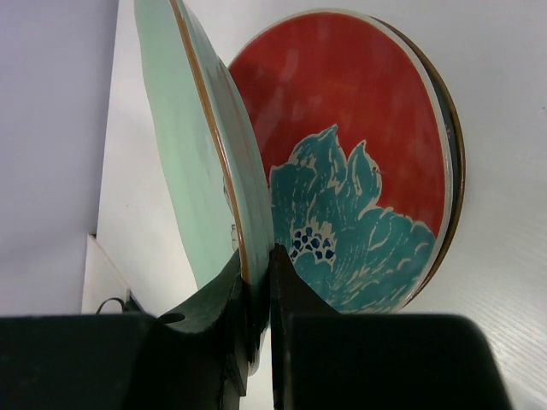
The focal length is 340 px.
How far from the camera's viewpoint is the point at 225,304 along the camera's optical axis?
0.273 ft

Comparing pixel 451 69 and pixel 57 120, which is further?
pixel 57 120

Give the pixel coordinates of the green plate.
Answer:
(192, 163)

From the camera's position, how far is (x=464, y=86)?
192 millimetres

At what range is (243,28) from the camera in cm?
31.3

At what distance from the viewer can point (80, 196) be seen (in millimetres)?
610

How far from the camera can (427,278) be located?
6.61 inches

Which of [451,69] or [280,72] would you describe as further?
[280,72]

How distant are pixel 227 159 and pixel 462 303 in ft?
0.579

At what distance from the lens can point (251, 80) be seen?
9.88 inches

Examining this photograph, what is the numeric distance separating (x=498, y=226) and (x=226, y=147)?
163 mm

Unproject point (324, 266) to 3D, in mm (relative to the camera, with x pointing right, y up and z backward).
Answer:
(32, -39, -223)

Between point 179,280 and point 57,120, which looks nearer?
point 179,280

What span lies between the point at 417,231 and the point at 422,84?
7.0 cm

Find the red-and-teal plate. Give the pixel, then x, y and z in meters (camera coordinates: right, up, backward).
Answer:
[359, 163], at (0.049, 0.026, -0.197)

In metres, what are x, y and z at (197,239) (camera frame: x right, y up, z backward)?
(-0.047, -0.019, -0.205)

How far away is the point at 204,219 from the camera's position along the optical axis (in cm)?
18.8

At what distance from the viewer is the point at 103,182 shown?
59.4 centimetres

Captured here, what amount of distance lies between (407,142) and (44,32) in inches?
20.85
